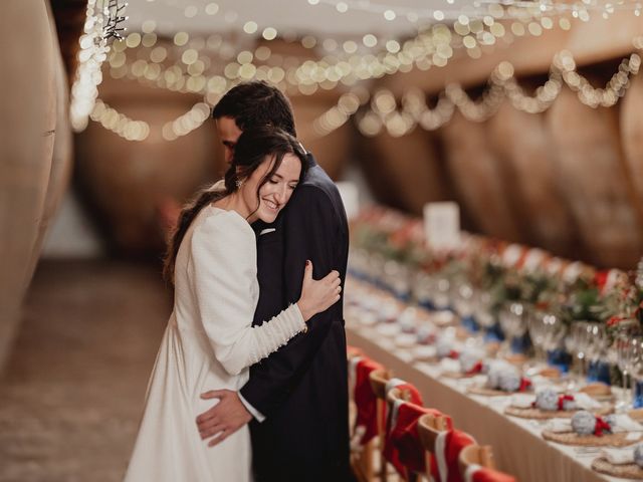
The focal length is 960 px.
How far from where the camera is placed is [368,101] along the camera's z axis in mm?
13930

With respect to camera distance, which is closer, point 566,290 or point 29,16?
point 29,16

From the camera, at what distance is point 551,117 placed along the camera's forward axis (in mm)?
8742

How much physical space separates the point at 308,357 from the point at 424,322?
109 inches

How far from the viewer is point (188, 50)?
39.1 feet

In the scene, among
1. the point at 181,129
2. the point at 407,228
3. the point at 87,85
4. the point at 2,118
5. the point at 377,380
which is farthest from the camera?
the point at 181,129

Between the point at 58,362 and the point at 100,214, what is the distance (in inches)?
296

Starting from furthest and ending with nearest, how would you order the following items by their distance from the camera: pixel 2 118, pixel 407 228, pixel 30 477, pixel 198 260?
1. pixel 407 228
2. pixel 30 477
3. pixel 198 260
4. pixel 2 118

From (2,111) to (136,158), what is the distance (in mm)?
12717

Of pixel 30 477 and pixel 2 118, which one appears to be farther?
pixel 30 477

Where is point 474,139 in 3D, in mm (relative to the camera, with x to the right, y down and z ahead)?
(1729, -1151, 10891)

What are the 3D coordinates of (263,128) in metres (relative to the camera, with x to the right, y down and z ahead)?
(-0.16, -0.32, 2.74)

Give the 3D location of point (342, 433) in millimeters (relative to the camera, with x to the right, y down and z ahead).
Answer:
(62, 583, 2924)

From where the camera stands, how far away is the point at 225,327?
263 centimetres

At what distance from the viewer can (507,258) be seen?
795 cm

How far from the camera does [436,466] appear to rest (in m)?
2.96

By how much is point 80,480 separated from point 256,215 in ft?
9.45

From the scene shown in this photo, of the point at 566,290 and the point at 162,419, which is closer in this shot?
the point at 162,419

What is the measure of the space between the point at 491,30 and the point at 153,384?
635 cm

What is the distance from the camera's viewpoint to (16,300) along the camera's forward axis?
9.87 feet

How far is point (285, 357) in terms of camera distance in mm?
2760

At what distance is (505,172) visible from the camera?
10.4 metres

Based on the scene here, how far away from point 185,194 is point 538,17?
8788mm
